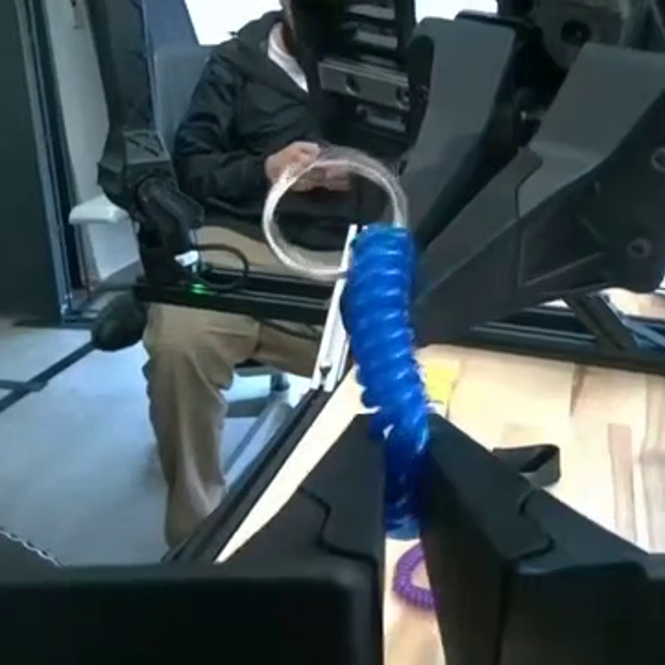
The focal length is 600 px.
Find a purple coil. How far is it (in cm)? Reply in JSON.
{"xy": [414, 593], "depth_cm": 31.4}
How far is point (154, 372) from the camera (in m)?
1.153
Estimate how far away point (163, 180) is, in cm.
60.9
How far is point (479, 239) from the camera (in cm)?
12.5
